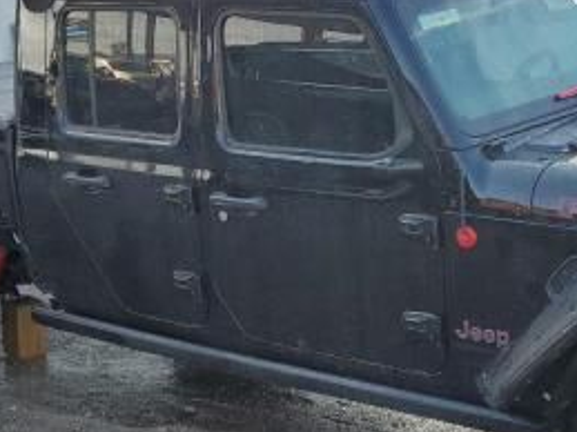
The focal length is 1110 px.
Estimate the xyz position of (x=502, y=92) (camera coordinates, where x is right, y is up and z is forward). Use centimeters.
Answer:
(70, 41, 358)

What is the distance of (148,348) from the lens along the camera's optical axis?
445 cm

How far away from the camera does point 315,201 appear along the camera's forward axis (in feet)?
12.2

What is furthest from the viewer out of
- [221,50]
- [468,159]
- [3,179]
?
[3,179]

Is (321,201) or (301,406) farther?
(301,406)

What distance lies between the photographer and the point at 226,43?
3.95 meters

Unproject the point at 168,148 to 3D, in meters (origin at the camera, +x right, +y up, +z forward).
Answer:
(-0.43, 0.24, 4.13)

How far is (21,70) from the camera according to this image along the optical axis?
468cm

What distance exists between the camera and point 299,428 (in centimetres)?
474

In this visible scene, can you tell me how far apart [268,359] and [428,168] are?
1083 mm

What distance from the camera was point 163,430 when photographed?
4.82 meters

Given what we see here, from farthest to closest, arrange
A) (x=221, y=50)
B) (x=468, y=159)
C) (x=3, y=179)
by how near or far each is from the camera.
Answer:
(x=3, y=179)
(x=221, y=50)
(x=468, y=159)

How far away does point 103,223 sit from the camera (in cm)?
446

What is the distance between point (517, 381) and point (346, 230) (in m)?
0.81

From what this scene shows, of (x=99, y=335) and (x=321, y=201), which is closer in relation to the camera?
(x=321, y=201)

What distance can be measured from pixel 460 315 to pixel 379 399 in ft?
1.48

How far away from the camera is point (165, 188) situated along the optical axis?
164 inches

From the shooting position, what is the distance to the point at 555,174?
3.19 meters

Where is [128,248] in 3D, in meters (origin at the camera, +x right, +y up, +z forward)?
(-0.61, -0.13, 4.41)

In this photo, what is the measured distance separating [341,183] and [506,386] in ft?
2.86

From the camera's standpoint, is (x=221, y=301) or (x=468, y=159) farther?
(x=221, y=301)

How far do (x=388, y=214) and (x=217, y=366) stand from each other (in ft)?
3.49

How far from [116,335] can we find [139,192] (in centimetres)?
65
